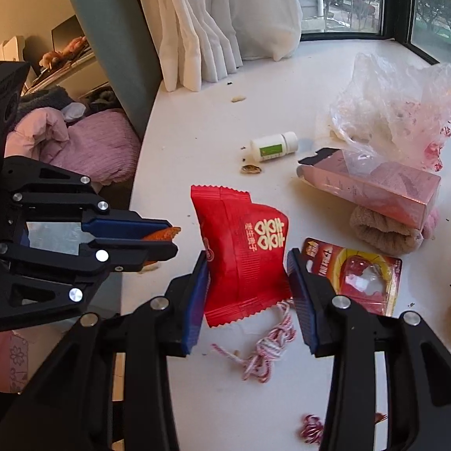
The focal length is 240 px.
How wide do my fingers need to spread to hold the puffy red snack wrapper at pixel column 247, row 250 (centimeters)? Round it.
about 4 cm

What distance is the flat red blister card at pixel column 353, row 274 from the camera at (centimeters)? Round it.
about 23 cm

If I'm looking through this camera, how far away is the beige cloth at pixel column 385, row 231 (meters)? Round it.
about 0.21 m

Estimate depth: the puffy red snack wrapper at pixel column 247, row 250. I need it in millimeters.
about 102 mm

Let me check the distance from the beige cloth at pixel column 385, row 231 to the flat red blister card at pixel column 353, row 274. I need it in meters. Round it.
about 0.06 m

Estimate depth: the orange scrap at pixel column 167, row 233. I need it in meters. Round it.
about 0.15 m

